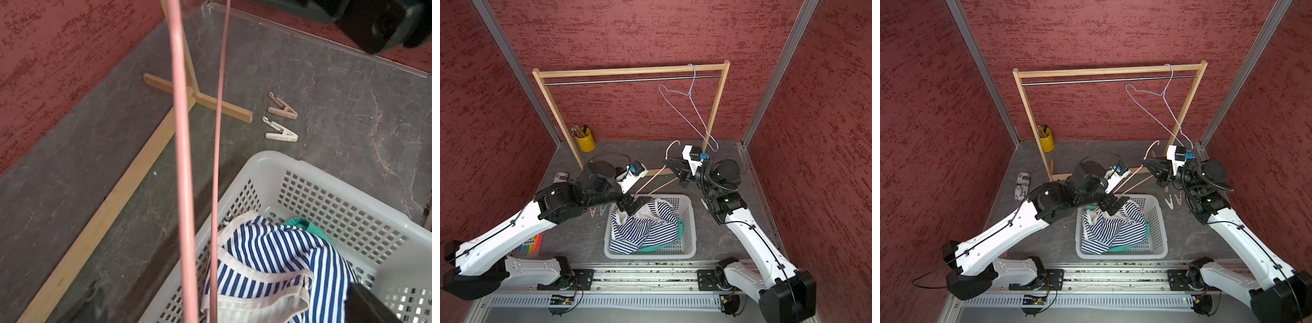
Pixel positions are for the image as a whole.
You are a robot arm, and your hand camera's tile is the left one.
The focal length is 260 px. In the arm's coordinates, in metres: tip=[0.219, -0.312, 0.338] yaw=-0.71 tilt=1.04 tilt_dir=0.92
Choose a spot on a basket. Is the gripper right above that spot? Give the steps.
Basket: pixel (423, 241)
Spot straight below the gripper: (250, 319)
Offset right in the picture ≈ 0.201 m
Offset up in the picture ≈ 0.070 m
Picture right, in the arm's axes = (cos(yaw), sin(yaw)) = (cos(-0.71), sin(-0.71)) = (0.758, -0.652)
Picture up, in the arm's axes = (-sin(yaw), cos(yaw)) = (0.652, 0.758)
Move = offset right × picture right + offset up × picture up = 0.201 × (0.758, -0.652) + 0.070 × (0.652, 0.758) = (0.198, -0.078) m
Target = tip + move = (0.219, -0.312) + (0.198, -0.078) = (0.417, -0.390) m
Distance to move = √(0.198² + (-0.078)²) = 0.213 m
Lined up (within 0.02 m)? 0.213 ≥ 0.02, so no
